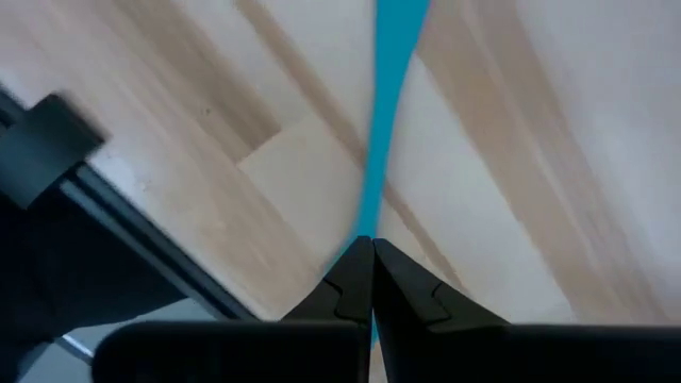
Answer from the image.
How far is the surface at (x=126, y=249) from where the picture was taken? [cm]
Depth: 17.5 cm.
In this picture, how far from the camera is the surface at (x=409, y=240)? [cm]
Estimated at 16.5 cm.
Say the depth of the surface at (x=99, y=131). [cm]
It's about 14.7 cm away.
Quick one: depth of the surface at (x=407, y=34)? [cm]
Roughly 12.5 cm.
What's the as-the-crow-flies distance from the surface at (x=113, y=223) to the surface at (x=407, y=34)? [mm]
Estimated: 159 mm.
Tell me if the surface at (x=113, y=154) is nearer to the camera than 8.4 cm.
no
